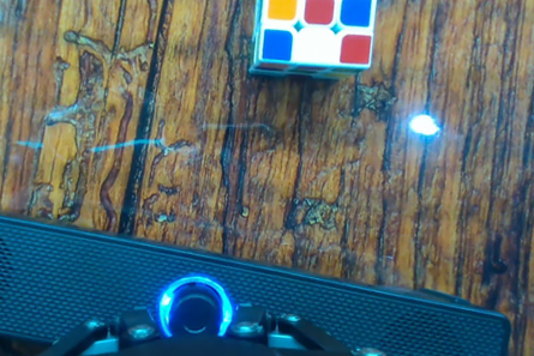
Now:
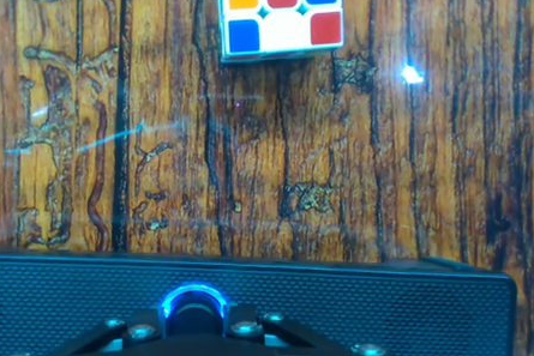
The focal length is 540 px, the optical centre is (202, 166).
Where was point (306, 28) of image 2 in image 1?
[337, 46]
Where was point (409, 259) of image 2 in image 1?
[405, 287]
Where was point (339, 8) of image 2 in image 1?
[370, 33]
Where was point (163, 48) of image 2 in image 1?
[196, 50]
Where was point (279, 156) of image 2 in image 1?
[291, 169]
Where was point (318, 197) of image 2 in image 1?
[324, 214]
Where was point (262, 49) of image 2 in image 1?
[292, 60]
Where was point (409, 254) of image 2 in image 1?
[405, 283]
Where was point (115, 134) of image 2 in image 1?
[138, 125]
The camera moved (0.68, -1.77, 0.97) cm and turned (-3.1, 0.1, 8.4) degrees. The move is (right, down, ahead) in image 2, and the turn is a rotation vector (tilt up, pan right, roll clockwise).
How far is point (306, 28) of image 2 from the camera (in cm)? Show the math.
In image 1: (337, 46)
Lens distortion: small
Corrected for the turn = (337, 46) rotated by (3.1, -0.1, -8.4) degrees = (317, -4)
Parallax in y = -4 - 28 = -32 px
Pixels from centre = -4 - 166 = -170 px
Depth = (focal length * move down - pixels from centre * move ahead) / parallax = (540 * (-1.77) - (-170) * 0.97) / (-32) = (-955.8 - (-164.9)) / (-32) = -790.9 / (-32) = 24.7 cm
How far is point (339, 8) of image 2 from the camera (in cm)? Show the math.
In image 1: (370, 33)
Lens distortion: small
Corrected for the turn = (370, 33) rotated by (3.1, -0.1, -8.4) degrees = (348, -22)
Parallax in y = -22 - 8 = -30 px
Pixels from centre = -22 - 166 = -188 px
Depth = (focal length * move down - pixels from centre * move ahead) / parallax = (540 * (-1.77) - (-188) * 0.97) / (-30) = (-955.8 - (-182.36)) / (-30) = -773.44 / (-30) = 25.8 cm
